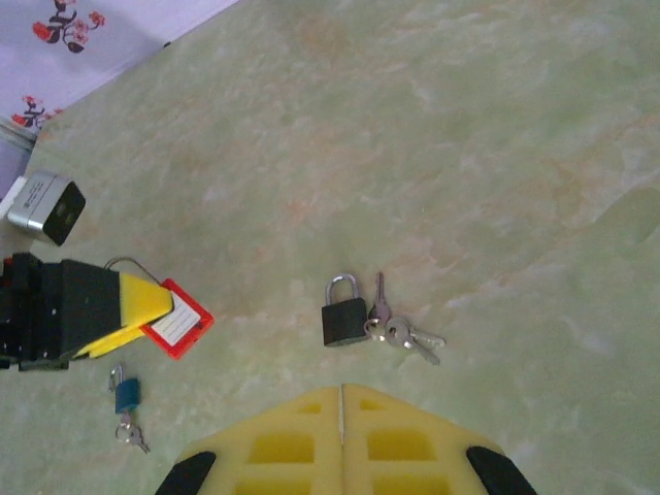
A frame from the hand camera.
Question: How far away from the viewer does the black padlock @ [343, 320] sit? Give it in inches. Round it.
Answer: 11 in

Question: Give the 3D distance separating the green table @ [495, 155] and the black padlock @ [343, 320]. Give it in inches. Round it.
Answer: 6 in

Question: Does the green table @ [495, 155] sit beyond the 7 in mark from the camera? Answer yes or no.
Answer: Yes

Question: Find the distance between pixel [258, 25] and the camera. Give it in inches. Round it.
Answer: 19 in

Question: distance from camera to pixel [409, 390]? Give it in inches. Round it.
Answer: 10 in

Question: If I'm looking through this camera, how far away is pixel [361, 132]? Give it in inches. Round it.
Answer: 14 in

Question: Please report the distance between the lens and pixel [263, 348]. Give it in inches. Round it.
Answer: 12 in

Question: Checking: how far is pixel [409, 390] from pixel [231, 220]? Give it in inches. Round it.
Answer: 9 in

